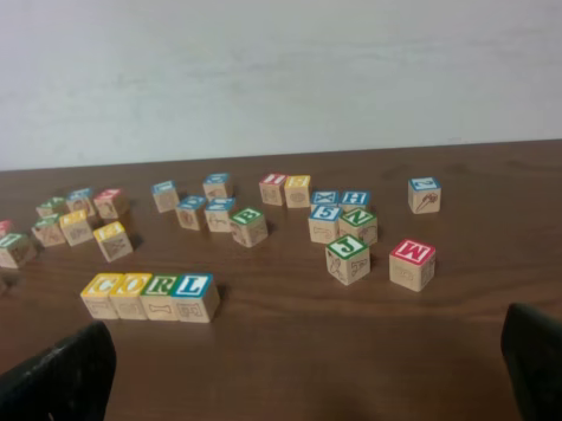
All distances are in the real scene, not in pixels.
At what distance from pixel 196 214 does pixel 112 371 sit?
37.1 cm

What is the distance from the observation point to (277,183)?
0.485 meters

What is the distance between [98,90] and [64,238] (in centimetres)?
28.5

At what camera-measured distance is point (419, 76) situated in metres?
0.536

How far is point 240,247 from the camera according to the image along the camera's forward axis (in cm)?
43.0

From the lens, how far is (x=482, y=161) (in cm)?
51.5

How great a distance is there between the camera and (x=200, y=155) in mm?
677

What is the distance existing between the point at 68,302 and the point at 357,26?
0.487 m

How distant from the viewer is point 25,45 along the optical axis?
2.088 feet

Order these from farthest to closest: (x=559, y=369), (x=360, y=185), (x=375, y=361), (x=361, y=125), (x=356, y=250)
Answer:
(x=361, y=125) > (x=360, y=185) > (x=356, y=250) > (x=375, y=361) > (x=559, y=369)

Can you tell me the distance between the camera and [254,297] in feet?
1.179

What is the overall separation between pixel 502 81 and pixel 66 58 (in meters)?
0.669

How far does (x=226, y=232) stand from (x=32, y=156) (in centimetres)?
52.4

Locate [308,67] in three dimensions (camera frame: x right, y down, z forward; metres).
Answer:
(0.041, -0.210, 0.562)

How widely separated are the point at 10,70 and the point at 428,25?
68.0cm

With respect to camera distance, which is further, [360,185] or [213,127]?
[213,127]

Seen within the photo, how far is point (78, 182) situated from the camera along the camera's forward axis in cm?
67.3

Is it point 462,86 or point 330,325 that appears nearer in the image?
point 330,325

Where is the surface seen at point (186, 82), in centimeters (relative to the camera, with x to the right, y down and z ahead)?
(-14.9, -20.4, 61.2)

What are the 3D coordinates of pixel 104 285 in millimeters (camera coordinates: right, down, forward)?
(-162, 69, 360)

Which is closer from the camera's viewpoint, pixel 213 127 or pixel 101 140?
pixel 213 127

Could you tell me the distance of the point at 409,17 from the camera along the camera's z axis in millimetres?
499

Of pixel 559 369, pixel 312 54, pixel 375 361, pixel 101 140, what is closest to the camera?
pixel 559 369
